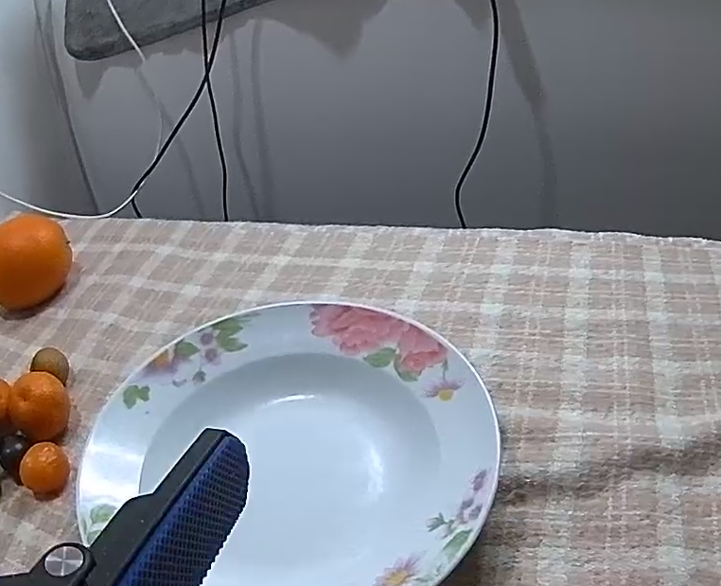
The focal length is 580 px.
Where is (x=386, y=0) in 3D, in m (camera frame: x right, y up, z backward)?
(0.013, 0.245, -0.450)

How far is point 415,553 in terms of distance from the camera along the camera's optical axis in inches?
7.48

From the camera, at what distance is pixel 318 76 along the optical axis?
51.1cm

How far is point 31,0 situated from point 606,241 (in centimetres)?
63.9

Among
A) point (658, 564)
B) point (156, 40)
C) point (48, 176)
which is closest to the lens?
point (658, 564)

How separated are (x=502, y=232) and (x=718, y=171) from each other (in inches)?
9.68

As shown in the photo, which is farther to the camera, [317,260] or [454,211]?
[454,211]

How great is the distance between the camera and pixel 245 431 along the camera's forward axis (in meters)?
0.271

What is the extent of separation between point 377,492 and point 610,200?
39.1cm

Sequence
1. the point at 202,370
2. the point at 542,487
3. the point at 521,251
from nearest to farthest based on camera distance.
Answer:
the point at 542,487, the point at 202,370, the point at 521,251

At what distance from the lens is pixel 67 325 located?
371 mm

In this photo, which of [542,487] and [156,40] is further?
[156,40]

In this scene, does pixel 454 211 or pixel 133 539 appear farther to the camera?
pixel 454 211

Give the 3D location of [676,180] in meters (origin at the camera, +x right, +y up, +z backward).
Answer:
(0.285, 0.104, -0.470)

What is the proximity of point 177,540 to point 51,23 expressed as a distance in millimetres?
655

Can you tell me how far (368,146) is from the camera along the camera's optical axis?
21.31 inches

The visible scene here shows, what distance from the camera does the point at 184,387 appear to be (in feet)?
0.908

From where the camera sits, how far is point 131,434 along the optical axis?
25.3 centimetres

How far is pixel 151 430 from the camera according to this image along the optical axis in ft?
0.849

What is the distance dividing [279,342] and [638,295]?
20.4 cm

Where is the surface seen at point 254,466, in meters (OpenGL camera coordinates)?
(-0.050, -0.077, -0.254)

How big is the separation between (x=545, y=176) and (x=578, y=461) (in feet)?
1.129

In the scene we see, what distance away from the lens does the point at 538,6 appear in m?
0.416
